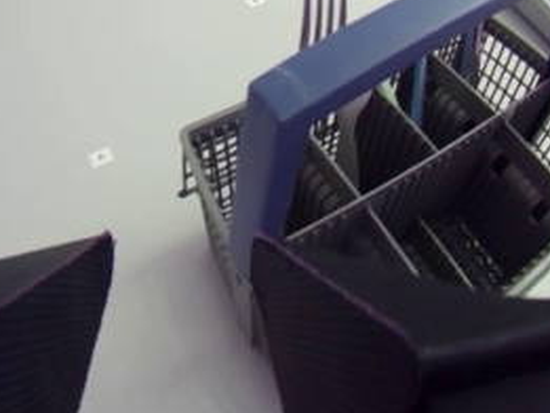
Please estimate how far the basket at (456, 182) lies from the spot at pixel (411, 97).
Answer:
6 centimeters
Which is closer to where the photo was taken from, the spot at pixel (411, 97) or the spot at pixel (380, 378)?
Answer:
the spot at pixel (380, 378)
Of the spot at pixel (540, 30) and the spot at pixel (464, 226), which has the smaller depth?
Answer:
the spot at pixel (464, 226)
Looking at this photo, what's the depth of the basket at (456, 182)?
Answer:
26 centimeters
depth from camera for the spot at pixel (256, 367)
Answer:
28 centimeters
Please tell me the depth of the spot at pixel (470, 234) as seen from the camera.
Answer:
29 centimeters
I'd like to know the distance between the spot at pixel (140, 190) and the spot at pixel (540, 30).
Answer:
44 centimeters
